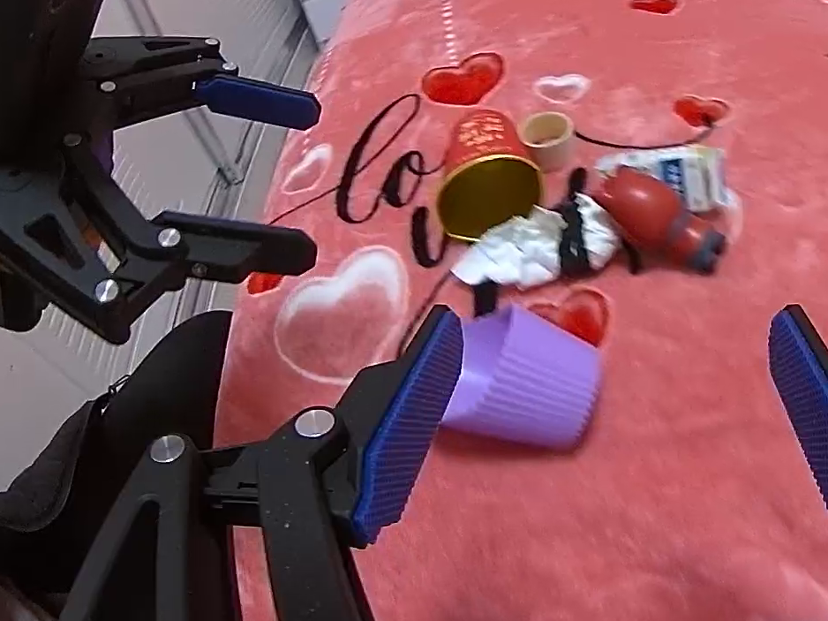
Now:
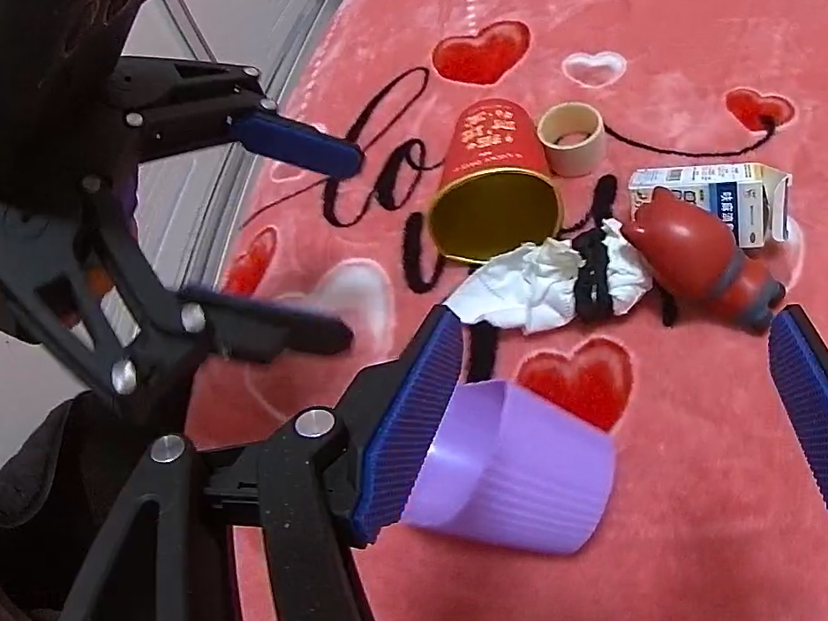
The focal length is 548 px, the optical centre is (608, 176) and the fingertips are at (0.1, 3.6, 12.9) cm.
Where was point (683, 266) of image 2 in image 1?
[643, 221]
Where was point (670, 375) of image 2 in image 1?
[639, 309]
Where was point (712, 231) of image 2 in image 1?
[664, 195]
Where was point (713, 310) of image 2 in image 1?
[669, 256]
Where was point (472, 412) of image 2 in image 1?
[480, 339]
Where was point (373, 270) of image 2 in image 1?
[387, 254]
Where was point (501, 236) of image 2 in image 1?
[495, 215]
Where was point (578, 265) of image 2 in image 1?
[561, 227]
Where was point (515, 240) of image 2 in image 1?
[507, 215]
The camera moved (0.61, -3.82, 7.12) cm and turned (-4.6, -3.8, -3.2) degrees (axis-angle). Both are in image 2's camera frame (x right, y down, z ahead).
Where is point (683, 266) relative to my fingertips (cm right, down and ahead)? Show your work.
Same point in image 1: (643, 221)
Lens distortion: small
With the camera's turn undone = (643, 221) rotated by (4.6, 3.8, 3.2) degrees = (678, 180)
Disparity in y = 180 − 266 = -86 px
Pixels from centre = 180 − 176 = 4 px
Depth = (focal length × move down − pixels from centre × move ahead) / disparity = (548 × (-3.82) − 4 × 7.12) / (-86) = (-2093.36 − 28.48) / (-86) = -2121.84 / (-86) = 24.7 cm
Right of the camera = (x − centre x) × depth / focal length = (683 − 608) × 24.7 / 548 = 3.4 cm
Down from the camera = (y − centre y) × depth / focal length = (266 − 176) × 24.7 / 548 = 4.1 cm
Offset = (right, down, depth) − fingertips = (3.4, 4.1, 24.7) − (0.1, 3.6, 12.9) = (3.3, 0.5, 11.8) cm
If I closed now, would that point be between the fingertips? no
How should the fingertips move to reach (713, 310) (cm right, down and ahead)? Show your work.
Same point in image 1: (669, 256)
Lens distortion: small
With the camera's turn undone = (669, 256) rotated by (4.6, 3.8, 3.2) degrees = (702, 216)
Disparity in y = 216 − 310 = -94 px
Pixels from centre = 216 − 176 = 40 px
Depth = (focal length × move down − pixels from centre × move ahead) / disparity = (548 × (-3.82) − 40 × 7.12) / (-94) = (-2093.36 − 284.8) / (-94) = -2378.16 / (-94) = 25.3 cm
Right of the camera ≈ 5.0 cm
Down from the camera ≈ 6.4 cm
Offset = (right, down, depth) − fingertips = (5.0, 6.4, 25.3) − (0.1, 3.6, 12.9) = (4.9, 2.8, 12.4) cm
If I closed now, would that point be between the fingertips? no
